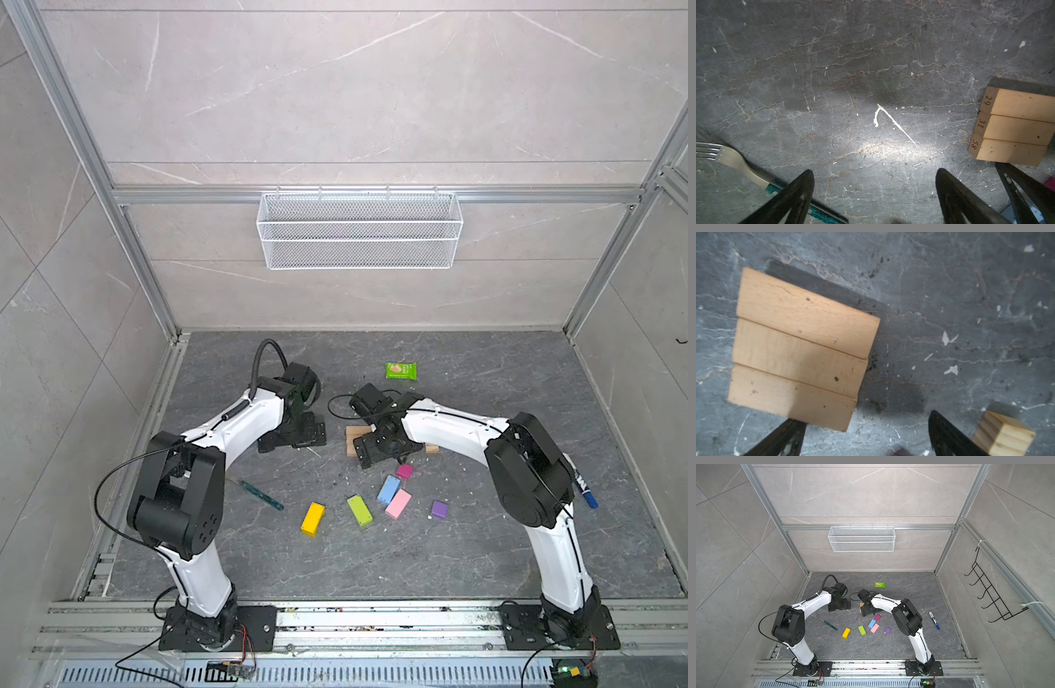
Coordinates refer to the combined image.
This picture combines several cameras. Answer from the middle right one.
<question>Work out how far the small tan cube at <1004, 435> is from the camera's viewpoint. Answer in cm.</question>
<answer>It's about 9.2 centimetres away.</answer>
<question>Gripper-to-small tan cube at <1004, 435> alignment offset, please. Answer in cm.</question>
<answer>It needs 10.2 centimetres to the right and 1.1 centimetres down.</answer>
